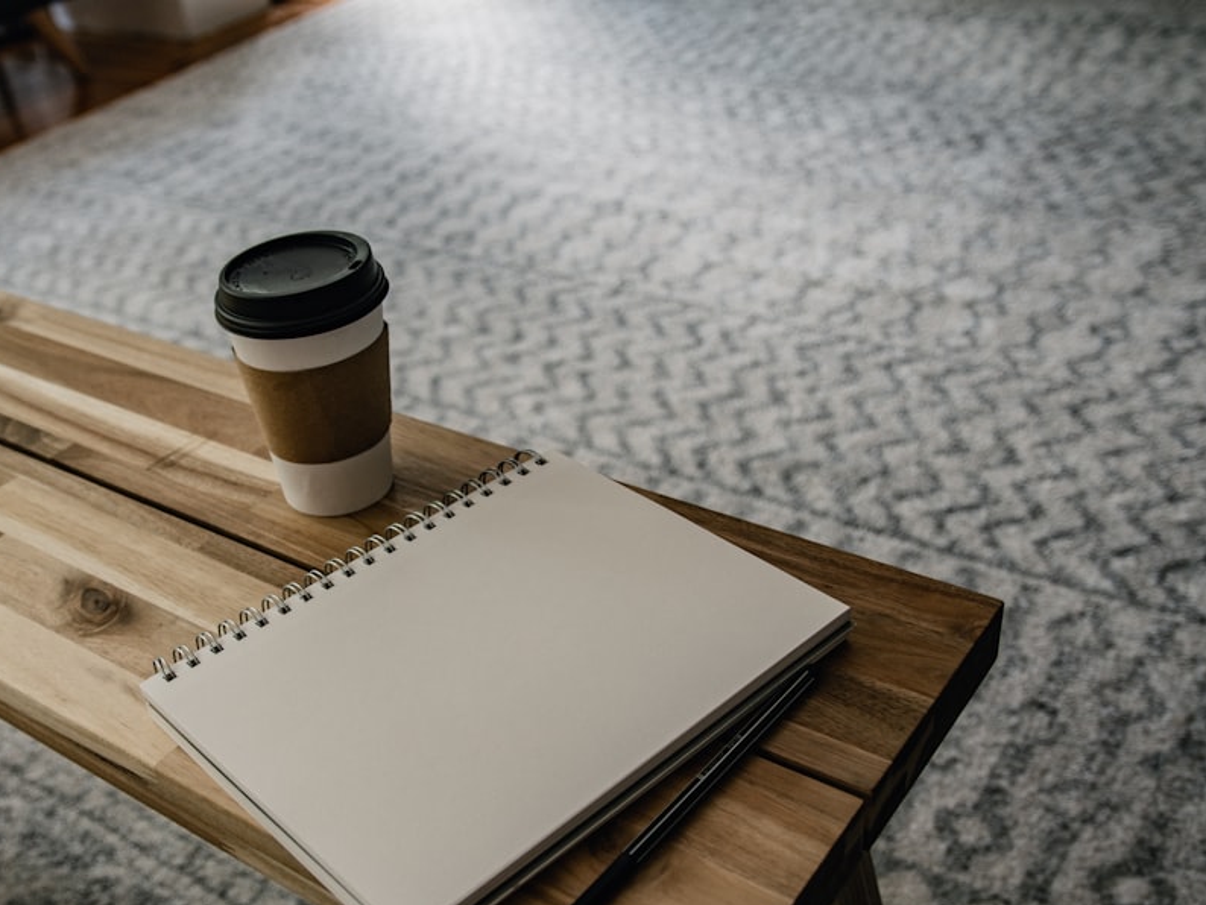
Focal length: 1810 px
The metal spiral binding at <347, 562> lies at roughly 76 cm from the camera.
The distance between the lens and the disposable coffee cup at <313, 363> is 76 cm.
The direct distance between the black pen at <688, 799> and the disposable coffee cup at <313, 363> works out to 24 cm.
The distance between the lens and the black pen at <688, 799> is 66 cm.
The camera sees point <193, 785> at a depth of 69 cm.
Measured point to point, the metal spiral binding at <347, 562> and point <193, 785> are 12 cm apart.
